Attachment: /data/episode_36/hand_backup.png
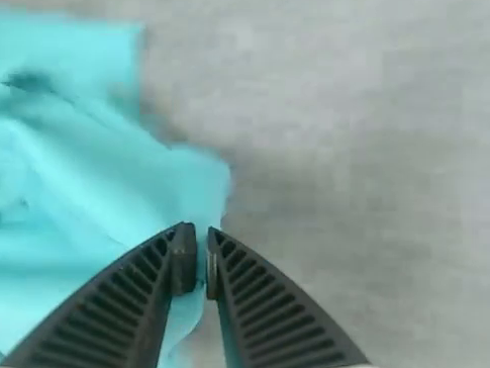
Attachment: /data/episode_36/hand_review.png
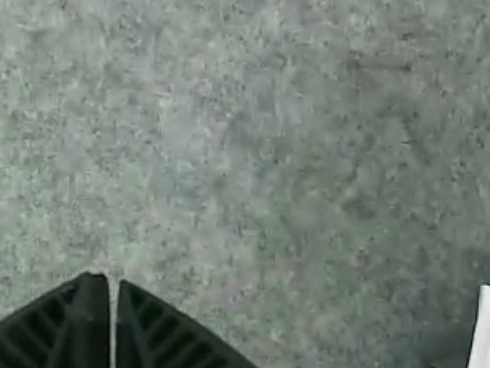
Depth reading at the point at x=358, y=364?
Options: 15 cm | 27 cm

27 cm

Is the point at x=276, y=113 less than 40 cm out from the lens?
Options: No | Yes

Yes

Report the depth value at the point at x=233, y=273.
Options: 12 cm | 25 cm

25 cm

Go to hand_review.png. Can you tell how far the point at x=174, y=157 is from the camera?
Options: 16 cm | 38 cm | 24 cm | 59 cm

24 cm

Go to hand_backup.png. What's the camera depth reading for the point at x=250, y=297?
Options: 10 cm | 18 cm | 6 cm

10 cm

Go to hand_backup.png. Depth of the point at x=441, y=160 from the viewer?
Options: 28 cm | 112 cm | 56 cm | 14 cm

28 cm

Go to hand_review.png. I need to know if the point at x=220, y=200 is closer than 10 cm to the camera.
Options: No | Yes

No

